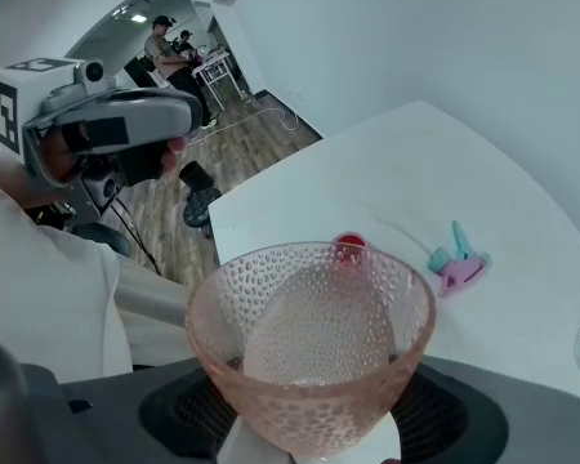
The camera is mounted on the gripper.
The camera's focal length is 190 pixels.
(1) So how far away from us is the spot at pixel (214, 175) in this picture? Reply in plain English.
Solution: Along the camera's viewing axis, the spot at pixel (214, 175) is 199.1cm out.
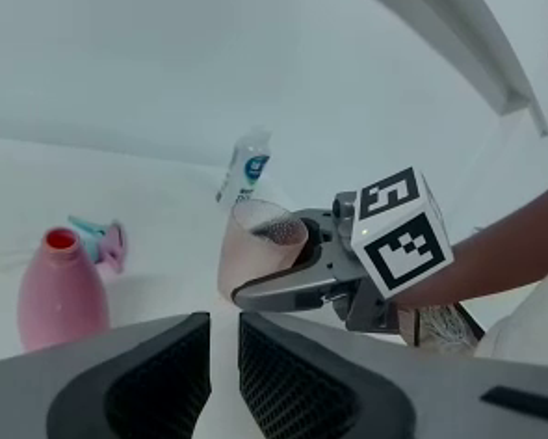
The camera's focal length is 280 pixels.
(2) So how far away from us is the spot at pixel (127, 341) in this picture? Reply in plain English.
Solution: Along the camera's viewing axis, the spot at pixel (127, 341) is 8.0cm out.
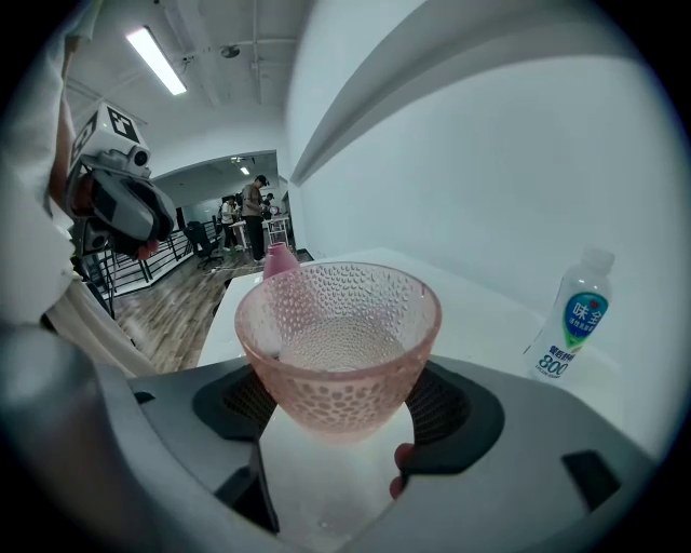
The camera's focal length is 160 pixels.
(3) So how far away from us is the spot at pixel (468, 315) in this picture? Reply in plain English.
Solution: Along the camera's viewing axis, the spot at pixel (468, 315) is 25.7cm out.
